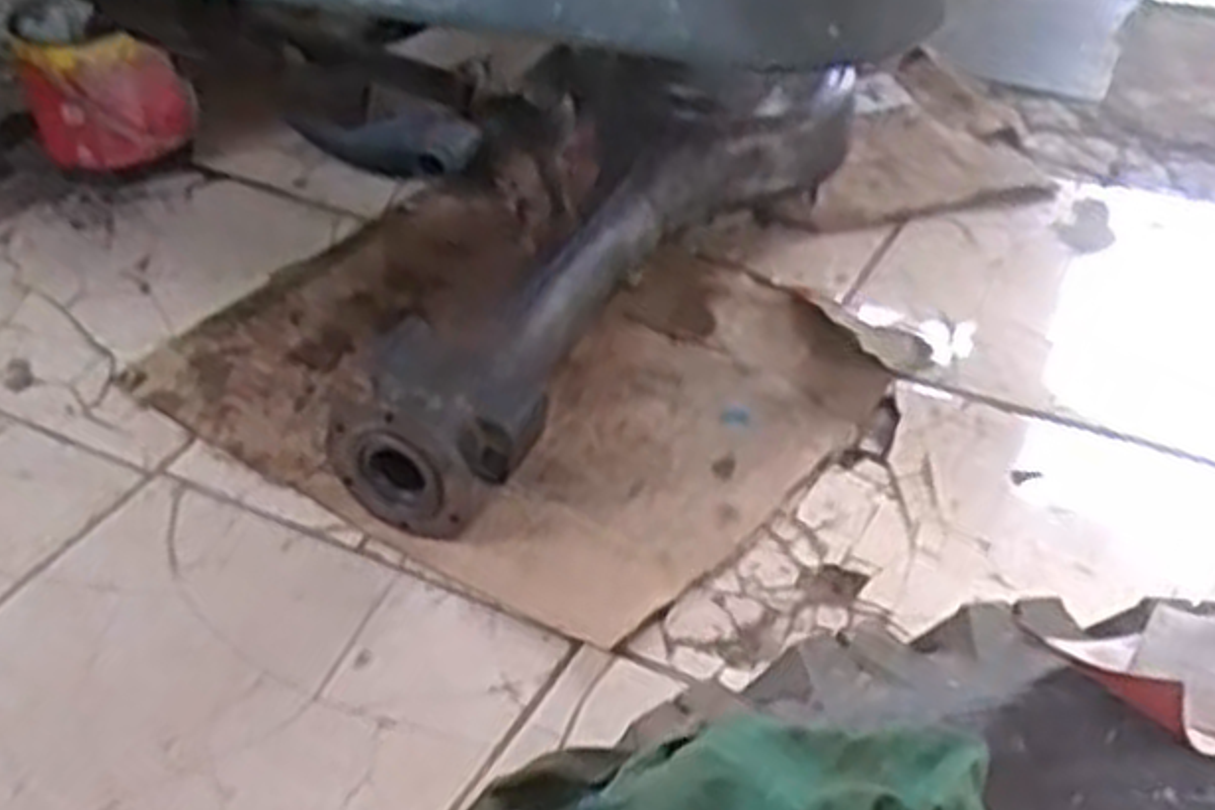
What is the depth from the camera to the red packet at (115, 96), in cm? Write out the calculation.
Edges: (24, 103), (196, 103)
Actual size across the line of sight ≈ 17.3 cm
Size in pixels = 196 - 24 = 172 px
Focal length ≈ 1470 px
Depth = focal length · actual size / size in pixels = 1470 · 17.3 / 172 = 147.9 cm
